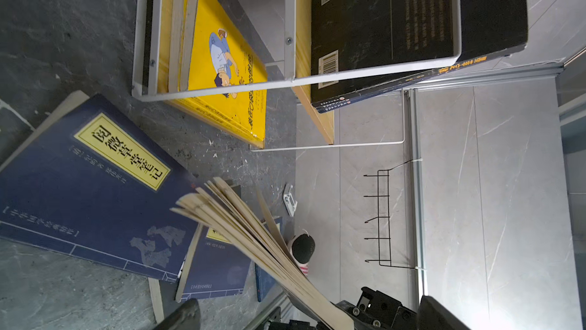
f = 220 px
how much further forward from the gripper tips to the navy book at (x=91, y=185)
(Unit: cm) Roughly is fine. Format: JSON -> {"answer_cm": 13}
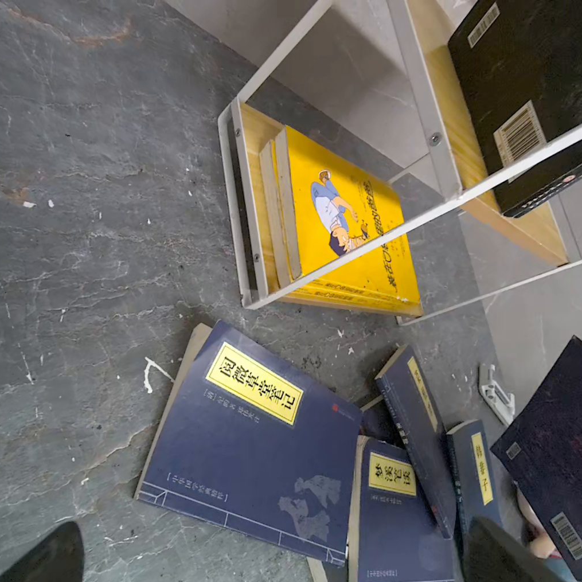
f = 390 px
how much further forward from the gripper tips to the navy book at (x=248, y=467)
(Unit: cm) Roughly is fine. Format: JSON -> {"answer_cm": 16}
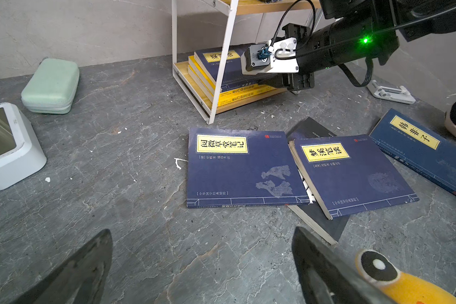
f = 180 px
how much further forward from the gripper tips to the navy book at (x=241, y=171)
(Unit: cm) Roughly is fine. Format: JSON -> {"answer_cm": 19}
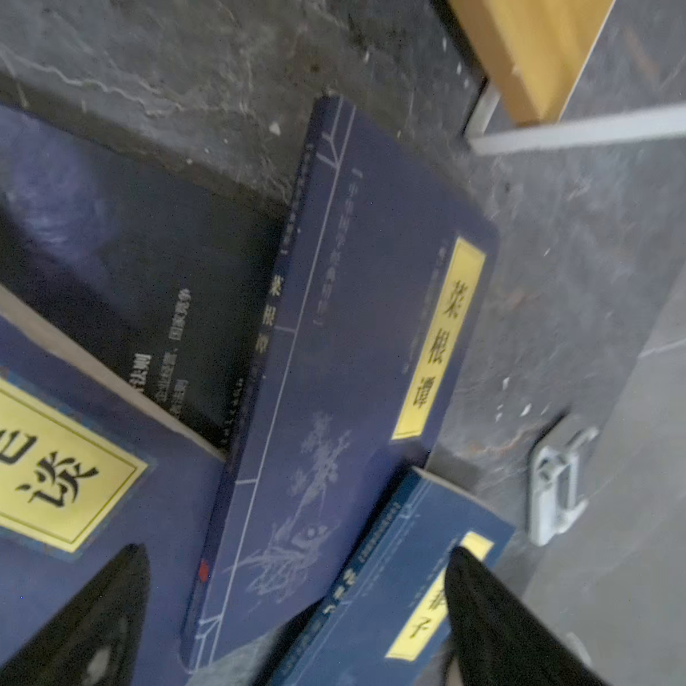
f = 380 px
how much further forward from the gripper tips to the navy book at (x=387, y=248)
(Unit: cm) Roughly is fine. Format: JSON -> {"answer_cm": 8}
